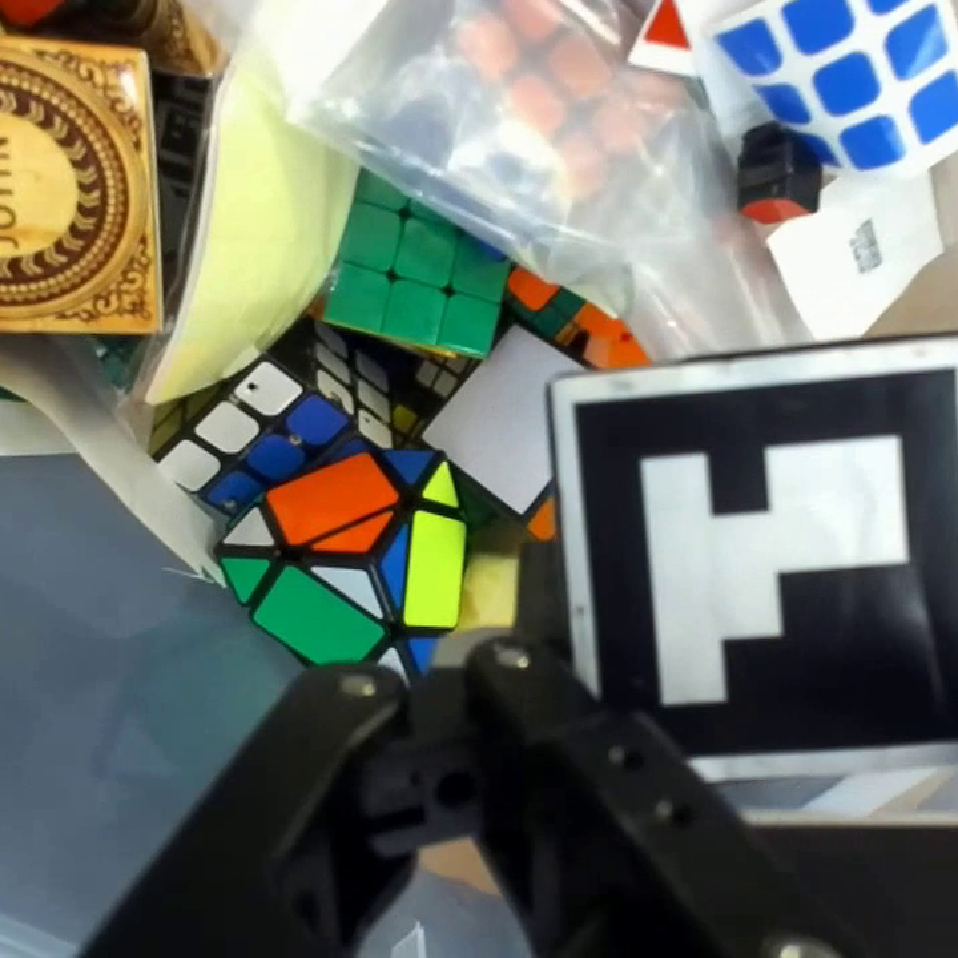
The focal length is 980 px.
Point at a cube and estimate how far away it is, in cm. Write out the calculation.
Position in the image: (343, 550)
Opposite edges: (224, 539), (463, 567)
Apparent size = √((463 − 224)² + (567 − 539)²) = 241 px
True size ≈ 7.1 cm
Distance from the camera = focal length × true size / apparent size = 980 × 7.1 / 241 = 28.9 cm
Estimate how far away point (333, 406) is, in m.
0.306
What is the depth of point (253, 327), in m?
0.257
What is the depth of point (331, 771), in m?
0.099
